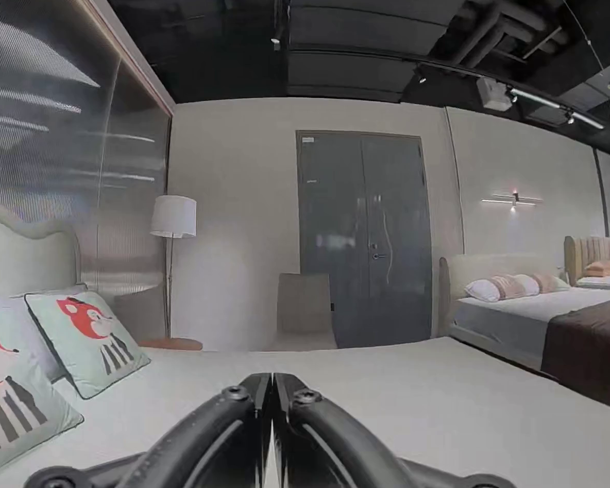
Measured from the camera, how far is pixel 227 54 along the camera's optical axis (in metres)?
3.009

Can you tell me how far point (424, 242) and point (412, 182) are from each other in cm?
68.3

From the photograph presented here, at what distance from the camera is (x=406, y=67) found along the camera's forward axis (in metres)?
2.473

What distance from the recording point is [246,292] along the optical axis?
2.811 meters

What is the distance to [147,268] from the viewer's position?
2326 millimetres

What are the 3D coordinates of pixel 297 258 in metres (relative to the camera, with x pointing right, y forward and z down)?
(-0.073, 2.916, 0.149)

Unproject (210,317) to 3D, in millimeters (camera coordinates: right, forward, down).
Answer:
(-929, 2731, 730)

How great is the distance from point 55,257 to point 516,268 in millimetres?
4114

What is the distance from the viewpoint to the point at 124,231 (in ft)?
6.486

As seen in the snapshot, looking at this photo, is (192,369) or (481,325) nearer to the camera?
(192,369)

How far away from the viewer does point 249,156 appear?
2945 mm

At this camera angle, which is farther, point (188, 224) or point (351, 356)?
point (188, 224)

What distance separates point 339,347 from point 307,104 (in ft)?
8.673

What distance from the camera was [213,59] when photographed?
2994 millimetres

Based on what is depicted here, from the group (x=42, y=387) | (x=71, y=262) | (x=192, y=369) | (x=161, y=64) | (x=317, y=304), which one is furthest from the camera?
(x=161, y=64)

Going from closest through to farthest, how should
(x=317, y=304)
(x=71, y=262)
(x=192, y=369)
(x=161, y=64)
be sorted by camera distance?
(x=192, y=369) → (x=71, y=262) → (x=317, y=304) → (x=161, y=64)

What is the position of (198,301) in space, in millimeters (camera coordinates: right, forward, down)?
(-1048, 2731, 572)

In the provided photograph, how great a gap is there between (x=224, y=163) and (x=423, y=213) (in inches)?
87.34

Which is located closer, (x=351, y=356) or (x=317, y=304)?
(x=351, y=356)

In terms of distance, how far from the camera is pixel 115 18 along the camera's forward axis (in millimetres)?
1395

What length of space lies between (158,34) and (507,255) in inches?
194.93

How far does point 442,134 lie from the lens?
3.203m

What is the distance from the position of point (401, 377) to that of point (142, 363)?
3.238 ft
